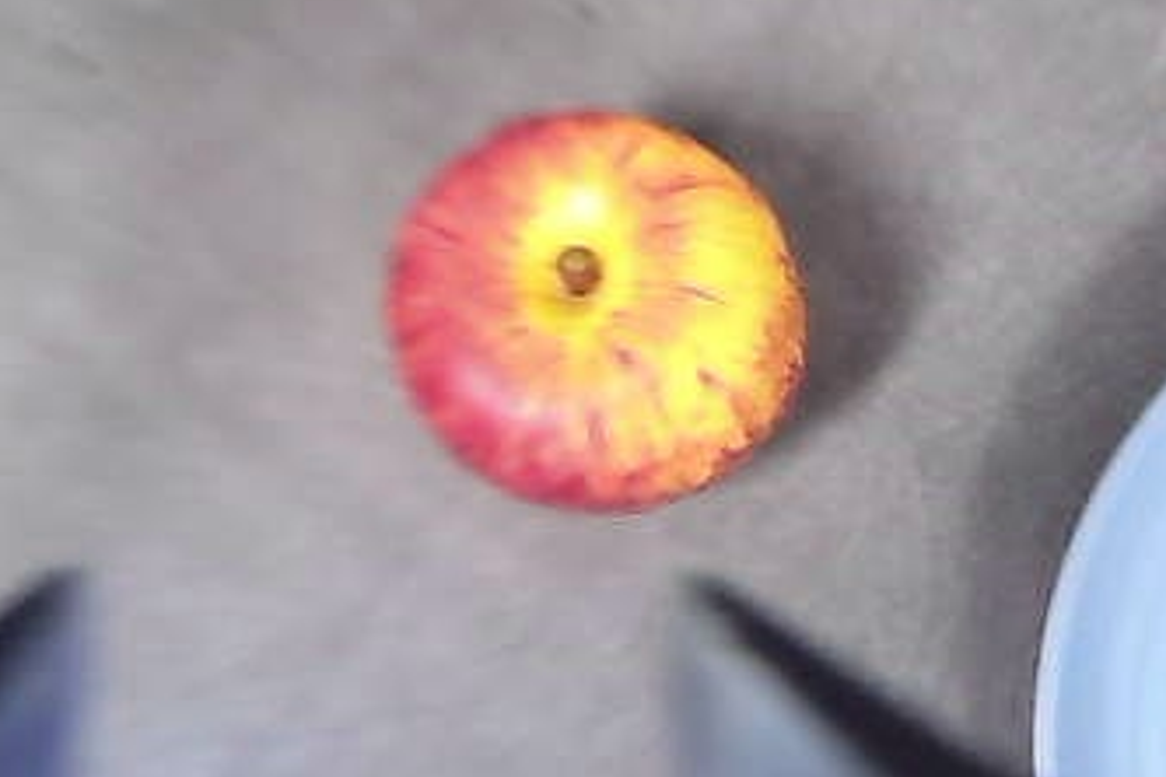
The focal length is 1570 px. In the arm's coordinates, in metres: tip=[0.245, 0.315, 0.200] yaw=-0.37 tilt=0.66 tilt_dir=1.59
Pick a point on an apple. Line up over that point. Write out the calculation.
Apple: pixel (593, 313)
Going straight down, the gripper lands at: (649, 651)
Gap right in the picture ≈ 0.000 m
Gap up in the picture ≈ 0.053 m
Picture right, in the arm's axes = (cos(yaw), sin(yaw)) = (cos(-0.37), sin(-0.37)) = (0.932, -0.362)
Picture up, in the arm's axes = (-sin(yaw), cos(yaw)) = (0.362, 0.932)
Move = gap right × picture right + gap up × picture up = 0.000 × (0.932, -0.362) + 0.053 × (0.362, 0.932) = (0.019, 0.049) m
Goal = tip + move = (0.245, 0.315) + (0.019, 0.049) = (0.264, 0.364) m
Length of the move = √(0.019² + 0.049²) = 0.053 m
Lined up before moving (within 0.02 m)? 0.053 ≥ 0.02, so no
